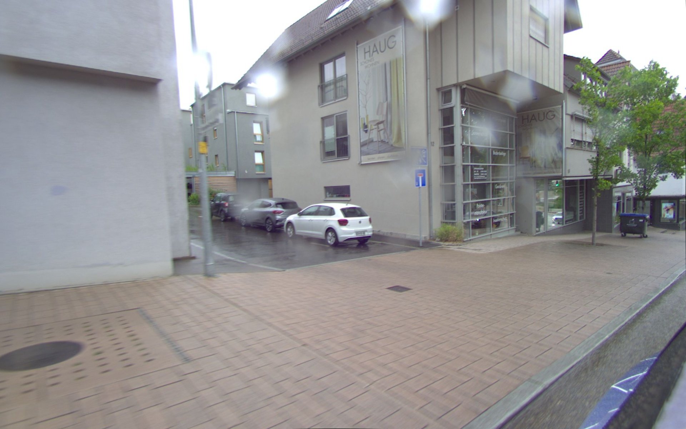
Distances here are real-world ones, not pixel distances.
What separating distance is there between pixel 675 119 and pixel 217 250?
981 inches

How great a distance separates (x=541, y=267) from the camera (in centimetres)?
888

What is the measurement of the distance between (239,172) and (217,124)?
98.1 feet

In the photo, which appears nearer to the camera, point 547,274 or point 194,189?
point 547,274

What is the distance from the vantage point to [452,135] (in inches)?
573

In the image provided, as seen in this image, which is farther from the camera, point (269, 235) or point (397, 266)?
point (269, 235)

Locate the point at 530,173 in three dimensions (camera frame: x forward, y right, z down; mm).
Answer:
(17259, 9332, -1743)

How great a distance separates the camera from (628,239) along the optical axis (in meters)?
17.2

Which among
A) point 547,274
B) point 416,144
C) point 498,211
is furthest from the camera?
point 498,211

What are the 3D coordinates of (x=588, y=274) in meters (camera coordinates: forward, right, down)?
(8.13, 5.73, 1.42)

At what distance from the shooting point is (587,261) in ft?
32.8

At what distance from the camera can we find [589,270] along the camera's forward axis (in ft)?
28.4

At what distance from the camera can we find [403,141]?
1418 cm

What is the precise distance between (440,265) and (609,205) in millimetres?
19856

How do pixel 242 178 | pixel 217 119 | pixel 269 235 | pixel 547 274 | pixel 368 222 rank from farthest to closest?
1. pixel 242 178
2. pixel 269 235
3. pixel 368 222
4. pixel 547 274
5. pixel 217 119

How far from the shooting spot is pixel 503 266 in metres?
8.81

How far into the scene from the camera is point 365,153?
15794mm

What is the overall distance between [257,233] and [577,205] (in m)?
21.0

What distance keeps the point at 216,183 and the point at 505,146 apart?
25.4 m

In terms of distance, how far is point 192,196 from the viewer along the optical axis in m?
31.0

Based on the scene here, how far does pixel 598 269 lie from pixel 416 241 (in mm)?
5720

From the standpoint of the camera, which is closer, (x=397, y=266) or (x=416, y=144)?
(x=397, y=266)

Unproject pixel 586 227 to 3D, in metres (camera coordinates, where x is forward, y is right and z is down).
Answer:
(22.97, 16.09, 1.09)
